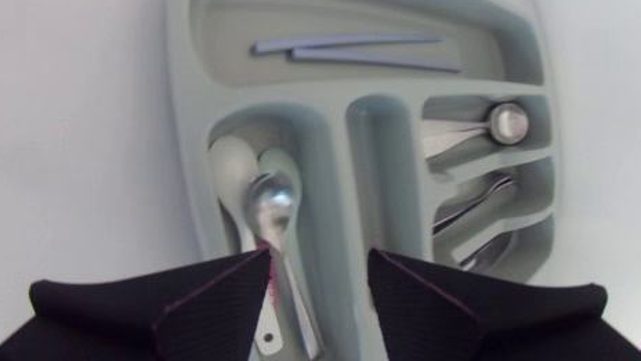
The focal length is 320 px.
Measured from the camera, the organizer seen at (187, 107) is 12.0 centimeters away.
In camera coordinates, pixel (542, 242) has a depth of 29.6 centimeters.
In this photo, of pixel (341, 78) and pixel (521, 54), the one closer to the camera is pixel (341, 78).
Relative to the camera, pixel (122, 10) sits at a depth of 12.5 centimeters.
Between pixel (111, 158) and pixel (430, 174), the more distant from the lens is pixel (430, 174).
